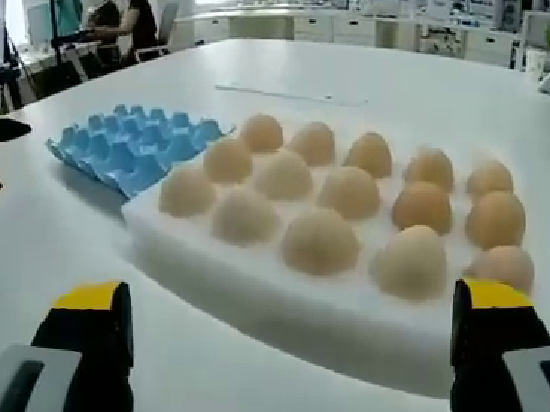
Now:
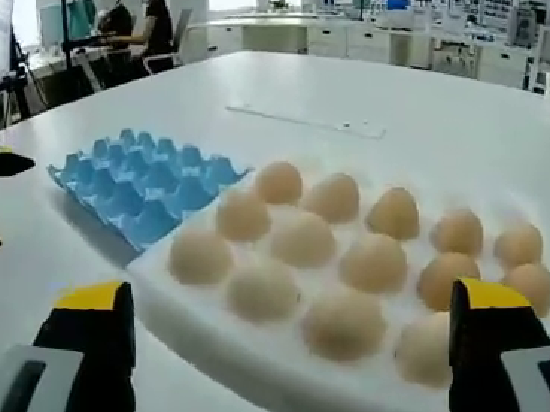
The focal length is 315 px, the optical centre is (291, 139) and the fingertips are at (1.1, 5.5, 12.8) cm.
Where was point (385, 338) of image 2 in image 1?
[360, 256]
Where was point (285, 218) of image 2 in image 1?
[266, 162]
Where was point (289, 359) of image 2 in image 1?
[270, 274]
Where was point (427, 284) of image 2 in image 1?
[399, 212]
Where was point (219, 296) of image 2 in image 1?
[205, 225]
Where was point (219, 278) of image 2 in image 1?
[205, 211]
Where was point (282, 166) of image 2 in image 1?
[264, 119]
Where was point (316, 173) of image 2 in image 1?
[296, 126]
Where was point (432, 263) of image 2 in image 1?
[403, 192]
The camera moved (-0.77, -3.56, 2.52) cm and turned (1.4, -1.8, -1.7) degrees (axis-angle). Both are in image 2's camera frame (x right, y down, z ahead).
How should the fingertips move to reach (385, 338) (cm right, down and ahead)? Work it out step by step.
Match in image 1: (360, 256)
Lens distortion: too large to triangulate
Depth ≈ 14.1 cm
Right of the camera ≈ 5.1 cm
Down from the camera ≈ 10.8 cm
From the fingertips = (right, down, depth) - fingertips = (5.1, 10.8, 14.1) - (1.1, 5.5, 12.8) = (4.0, 5.3, 1.3) cm
Between the fingers? no
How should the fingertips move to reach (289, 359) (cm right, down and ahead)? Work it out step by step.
Match in image 1: (270, 274)
Lens distortion: too large to triangulate
Depth ≈ 13.4 cm
Right of the camera ≈ -0.1 cm
Down from the camera ≈ 11.3 cm
From the fingertips = (right, down, depth) - fingertips = (-0.1, 11.3, 13.4) - (1.1, 5.5, 12.8) = (-1.2, 5.8, 0.6) cm
Between the fingers? no
